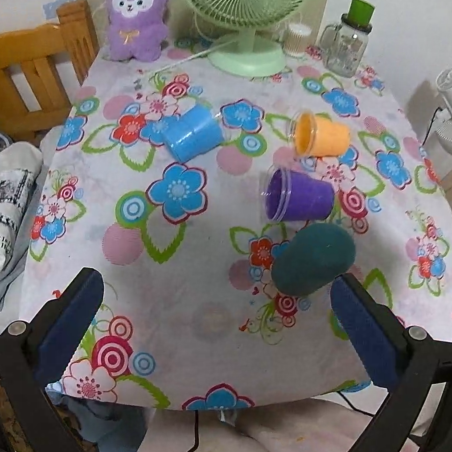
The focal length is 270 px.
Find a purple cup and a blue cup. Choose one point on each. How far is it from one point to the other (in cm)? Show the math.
Purple cup: pixel (293, 195), depth ≈ 30.5 cm
Blue cup: pixel (196, 133), depth ≈ 36.3 cm
Difference across the image ≈ 14.1 cm
Depth difference = 36.3 - 30.5 = 5.8 cm
Straight-line distance = sqrt(difference across the image^2 + depth difference^2) = sqrt(14.1^2 + 5.8^2) = 15.2 cm
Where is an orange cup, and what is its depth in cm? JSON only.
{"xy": [315, 135], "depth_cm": 36.2}
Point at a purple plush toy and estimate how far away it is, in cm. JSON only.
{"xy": [134, 2], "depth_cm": 44.1}
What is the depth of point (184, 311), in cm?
29.5
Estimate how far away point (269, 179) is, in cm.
39.3
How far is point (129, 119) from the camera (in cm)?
44.9
